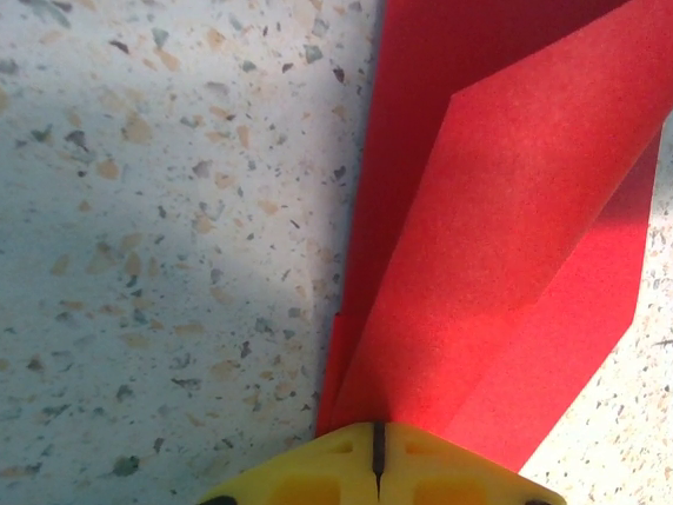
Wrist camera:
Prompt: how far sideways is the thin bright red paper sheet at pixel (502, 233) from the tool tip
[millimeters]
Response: The side offset from the fingertips to the thin bright red paper sheet at pixel (502, 233) works out to 21 mm to the right.

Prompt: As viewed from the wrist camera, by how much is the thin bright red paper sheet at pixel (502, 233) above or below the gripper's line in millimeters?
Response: The vertical component of the thin bright red paper sheet at pixel (502, 233)'s offset from the gripper axis, in the wrist image, is 44 mm up.

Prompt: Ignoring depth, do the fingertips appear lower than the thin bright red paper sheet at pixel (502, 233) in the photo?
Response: Yes.

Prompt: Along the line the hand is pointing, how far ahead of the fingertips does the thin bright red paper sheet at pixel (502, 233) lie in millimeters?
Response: In the pointing direction, the distance still to close between the jaws and the thin bright red paper sheet at pixel (502, 233) is 6 mm.

